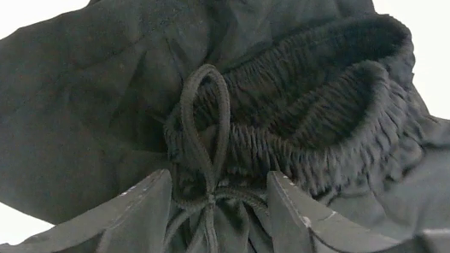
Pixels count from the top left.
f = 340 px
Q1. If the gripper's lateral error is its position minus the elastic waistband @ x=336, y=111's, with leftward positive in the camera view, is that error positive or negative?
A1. positive

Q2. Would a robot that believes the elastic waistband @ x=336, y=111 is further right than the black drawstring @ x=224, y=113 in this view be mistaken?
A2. no

